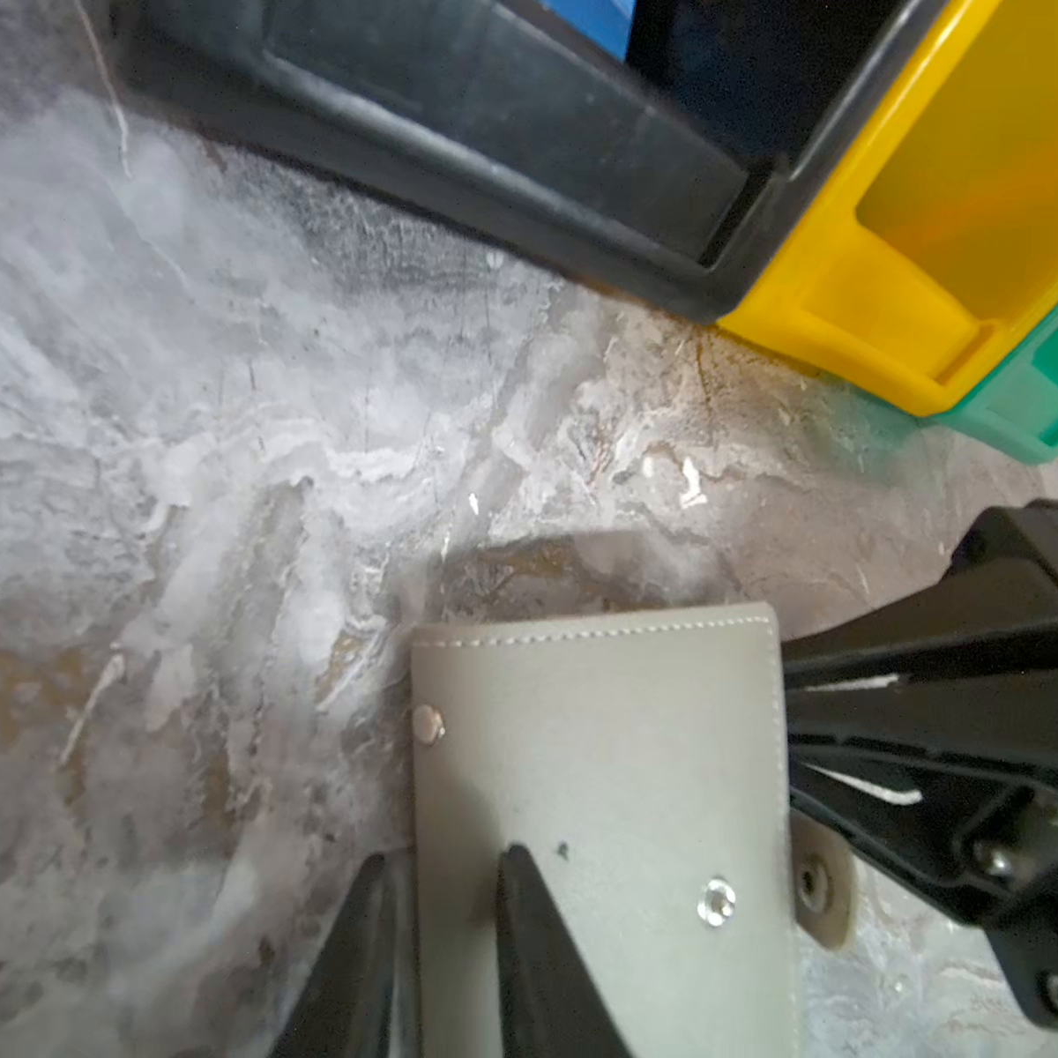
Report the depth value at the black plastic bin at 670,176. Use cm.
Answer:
10.5
